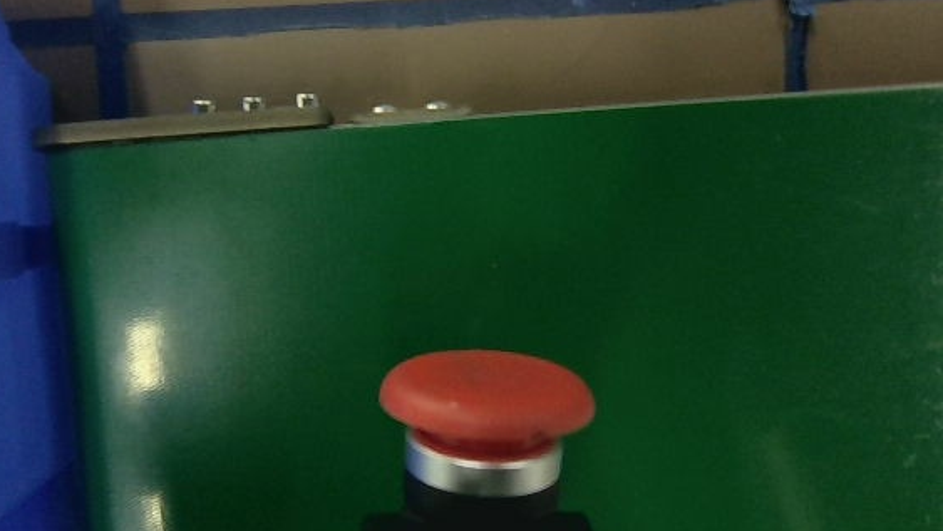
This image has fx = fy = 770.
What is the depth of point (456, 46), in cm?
26.0
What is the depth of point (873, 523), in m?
0.207
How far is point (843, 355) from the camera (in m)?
0.204
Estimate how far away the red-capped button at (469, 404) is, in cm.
15.3
